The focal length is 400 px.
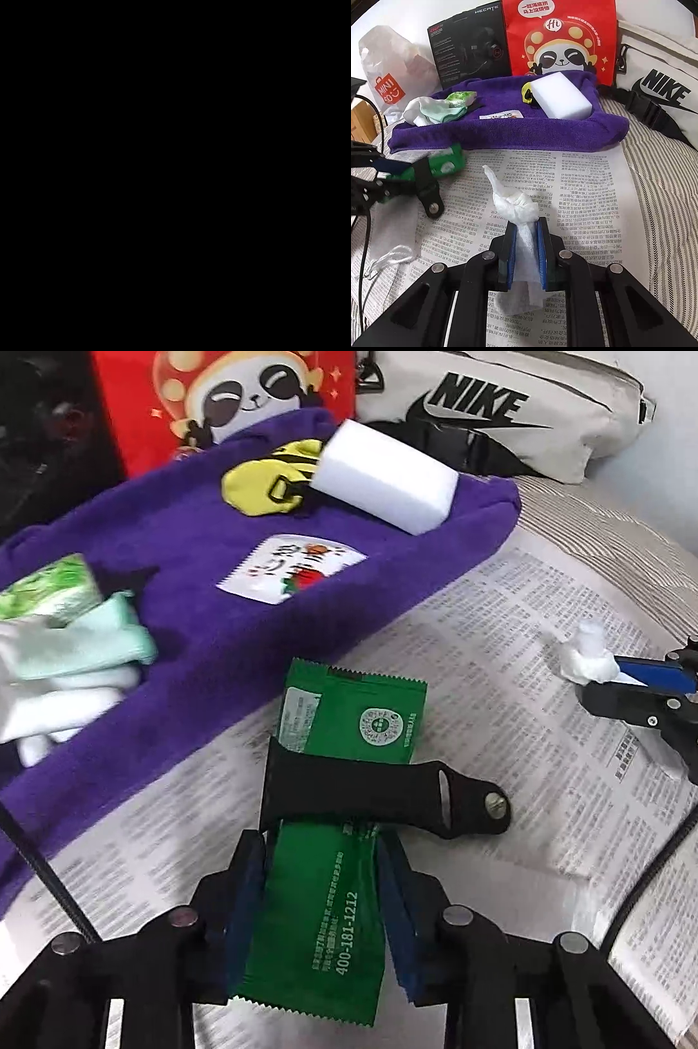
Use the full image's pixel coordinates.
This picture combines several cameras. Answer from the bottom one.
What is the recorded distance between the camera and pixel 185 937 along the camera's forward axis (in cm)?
6.3

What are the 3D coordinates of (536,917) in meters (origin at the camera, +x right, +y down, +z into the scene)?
(0.071, 0.076, 0.117)

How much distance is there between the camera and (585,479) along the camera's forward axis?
38.1cm

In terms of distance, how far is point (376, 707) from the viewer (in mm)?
148

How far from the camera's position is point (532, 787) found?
5.77 inches

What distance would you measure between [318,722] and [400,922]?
0.08m

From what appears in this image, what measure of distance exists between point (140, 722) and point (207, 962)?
0.285 ft

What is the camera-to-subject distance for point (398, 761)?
0.14 m

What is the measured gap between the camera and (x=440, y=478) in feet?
0.70

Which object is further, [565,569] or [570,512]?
[570,512]

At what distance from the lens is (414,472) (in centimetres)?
20.9

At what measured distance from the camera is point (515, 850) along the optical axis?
0.13 metres

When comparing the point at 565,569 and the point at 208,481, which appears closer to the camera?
the point at 565,569

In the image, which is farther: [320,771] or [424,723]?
[424,723]

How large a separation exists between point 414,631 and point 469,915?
141 mm

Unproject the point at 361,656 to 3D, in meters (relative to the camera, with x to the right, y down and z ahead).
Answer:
(0.006, -0.020, 0.181)

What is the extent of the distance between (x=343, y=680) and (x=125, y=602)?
0.12 m

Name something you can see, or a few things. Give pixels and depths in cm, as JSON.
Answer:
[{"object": "black strap", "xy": [377, 793], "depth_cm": 12.5}, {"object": "flat sachet", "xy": [289, 568], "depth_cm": 20.3}, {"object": "purple towel", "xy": [170, 629], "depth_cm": 18.4}, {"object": "green packet", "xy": [325, 931], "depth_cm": 10.1}]
